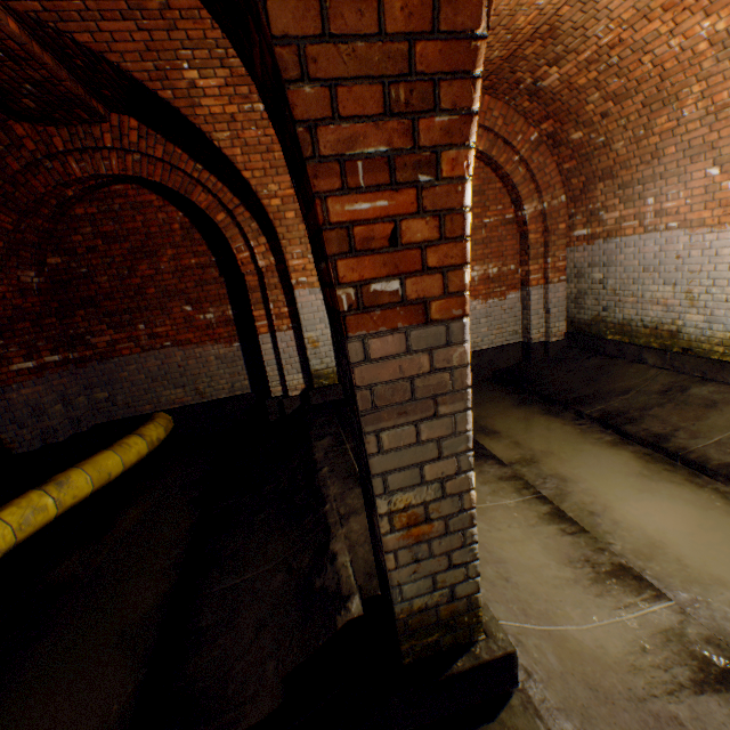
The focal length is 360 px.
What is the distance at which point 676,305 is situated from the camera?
5020 mm

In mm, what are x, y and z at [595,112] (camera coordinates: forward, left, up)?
(5027, -3181, 3480)

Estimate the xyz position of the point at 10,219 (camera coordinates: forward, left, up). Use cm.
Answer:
(487, 472, 194)

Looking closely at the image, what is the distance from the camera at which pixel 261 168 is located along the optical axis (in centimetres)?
470

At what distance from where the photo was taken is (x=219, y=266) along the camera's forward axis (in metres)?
6.11

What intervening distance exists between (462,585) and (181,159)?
5.90 m

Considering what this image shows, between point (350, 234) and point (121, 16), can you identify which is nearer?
point (350, 234)

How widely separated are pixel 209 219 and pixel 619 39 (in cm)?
581

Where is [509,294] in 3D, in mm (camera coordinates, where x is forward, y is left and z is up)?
(7105, -2809, 1366)

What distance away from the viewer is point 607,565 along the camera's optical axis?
2.71 metres

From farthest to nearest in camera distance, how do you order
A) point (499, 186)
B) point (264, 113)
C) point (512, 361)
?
point (512, 361) > point (499, 186) > point (264, 113)

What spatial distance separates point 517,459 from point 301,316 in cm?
361

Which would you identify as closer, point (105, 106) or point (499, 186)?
point (105, 106)

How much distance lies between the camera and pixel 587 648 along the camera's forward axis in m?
2.09

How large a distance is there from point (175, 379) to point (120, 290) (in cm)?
165

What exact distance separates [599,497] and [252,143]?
551 cm

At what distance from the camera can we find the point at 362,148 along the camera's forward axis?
3.59ft

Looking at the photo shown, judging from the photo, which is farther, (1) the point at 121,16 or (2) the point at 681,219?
(2) the point at 681,219

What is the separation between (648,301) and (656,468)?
2754 millimetres

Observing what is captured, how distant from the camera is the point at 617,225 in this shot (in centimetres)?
560

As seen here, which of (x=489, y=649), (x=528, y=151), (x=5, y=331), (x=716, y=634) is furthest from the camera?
(x=528, y=151)

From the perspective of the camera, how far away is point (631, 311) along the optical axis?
18.7ft

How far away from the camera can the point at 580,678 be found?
1.89 metres
